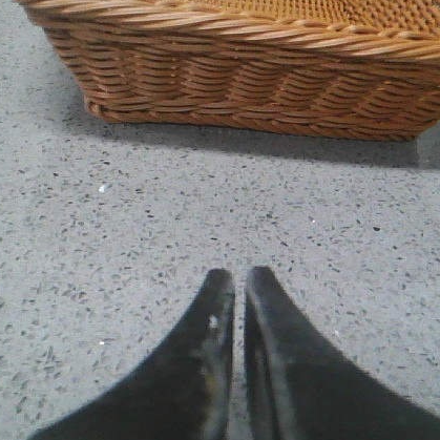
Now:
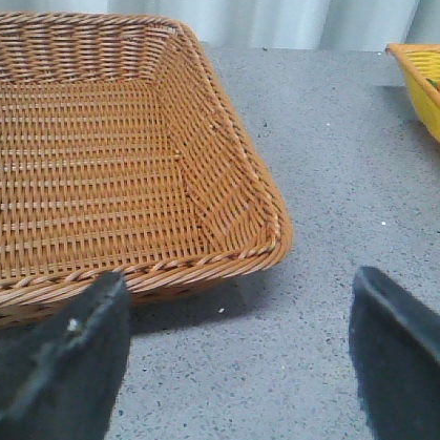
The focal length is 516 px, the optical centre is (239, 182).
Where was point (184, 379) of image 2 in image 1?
[388, 208]
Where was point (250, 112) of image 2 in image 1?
hidden
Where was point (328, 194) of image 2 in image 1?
out of view
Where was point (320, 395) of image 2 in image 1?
out of view
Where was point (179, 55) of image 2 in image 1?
out of view
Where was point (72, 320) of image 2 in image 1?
on the gripper
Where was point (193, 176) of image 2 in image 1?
hidden
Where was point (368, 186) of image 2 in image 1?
out of view
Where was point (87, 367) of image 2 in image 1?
on the gripper
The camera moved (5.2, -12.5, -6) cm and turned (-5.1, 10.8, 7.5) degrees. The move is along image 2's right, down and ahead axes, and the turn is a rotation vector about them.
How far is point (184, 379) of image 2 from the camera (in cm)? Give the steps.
Same point in image 1: (388, 208)
Lens distortion: small
Corrected for the turn = (388, 208) rotated by (5.1, -10.8, -7.5) degrees = (286, 149)
Shift in y = 149 − 379 = -230 px
Pixels from centre = 149 − 182 = -33 px
Depth = (focal length × move down − pixels from centre × move ahead) / shift = (516 × (-12.5) − (-33) × (-6)) / (-230) = (-6450 − 198) / (-230) = -6648 / (-230) = 28.9 cm
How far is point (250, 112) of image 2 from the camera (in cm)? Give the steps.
Same point in image 1: hidden, so can't triangulate
Depth by eye ≈ 52.7 cm
